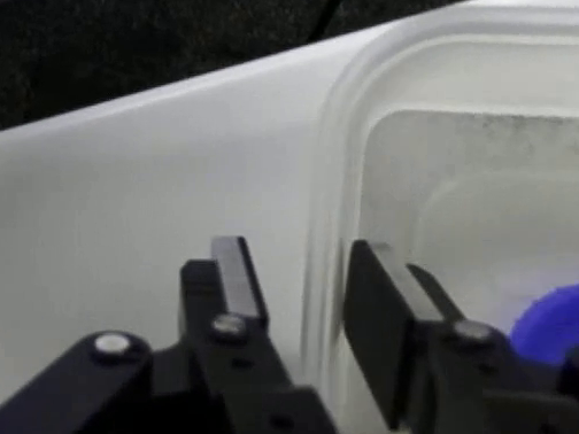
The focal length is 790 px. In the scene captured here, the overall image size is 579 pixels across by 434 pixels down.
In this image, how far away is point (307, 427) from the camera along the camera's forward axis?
100mm

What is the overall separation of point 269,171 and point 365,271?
0.138 feet

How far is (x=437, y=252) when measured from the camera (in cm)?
21.1

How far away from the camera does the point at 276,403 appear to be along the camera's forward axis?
104mm

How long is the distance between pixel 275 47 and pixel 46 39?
31.9cm

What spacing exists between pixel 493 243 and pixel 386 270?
62 millimetres

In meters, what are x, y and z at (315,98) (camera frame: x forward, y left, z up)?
(0.198, -0.006, 0.029)

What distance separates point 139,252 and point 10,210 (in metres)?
0.035

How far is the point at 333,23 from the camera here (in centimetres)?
109.6

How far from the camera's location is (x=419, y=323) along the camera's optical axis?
138 mm

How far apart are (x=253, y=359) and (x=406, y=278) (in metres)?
0.044

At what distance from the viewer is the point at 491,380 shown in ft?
0.406

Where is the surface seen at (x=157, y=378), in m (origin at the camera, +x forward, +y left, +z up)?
(0.122, 0.021, -0.025)

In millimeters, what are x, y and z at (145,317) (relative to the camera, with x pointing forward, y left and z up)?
(201, 37, -26)

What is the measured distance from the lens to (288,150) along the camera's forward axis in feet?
0.651

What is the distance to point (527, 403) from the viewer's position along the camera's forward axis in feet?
0.362

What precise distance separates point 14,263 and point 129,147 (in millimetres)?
43

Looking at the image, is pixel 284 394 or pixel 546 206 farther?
pixel 546 206

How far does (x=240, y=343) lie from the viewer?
127 millimetres
